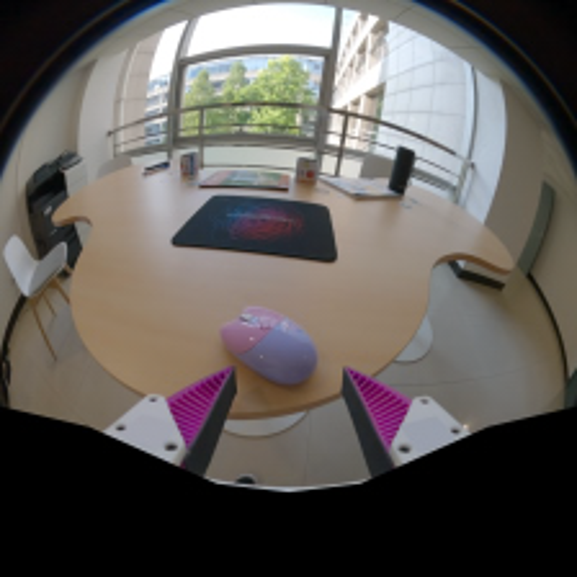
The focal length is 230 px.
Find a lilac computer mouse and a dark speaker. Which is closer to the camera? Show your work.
Lilac computer mouse: pixel (269, 343), depth ≈ 20.0 cm
Dark speaker: pixel (400, 171), depth ≈ 74.2 cm
Comparison: 20.0 < 74.2
Closer to the camera: lilac computer mouse
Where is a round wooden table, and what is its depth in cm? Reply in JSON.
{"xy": [155, 297], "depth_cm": 26.5}
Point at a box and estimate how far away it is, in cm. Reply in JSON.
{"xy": [189, 166], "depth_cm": 67.5}
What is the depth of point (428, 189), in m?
1.85
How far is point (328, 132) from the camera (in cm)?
160.6
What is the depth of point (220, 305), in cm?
27.1
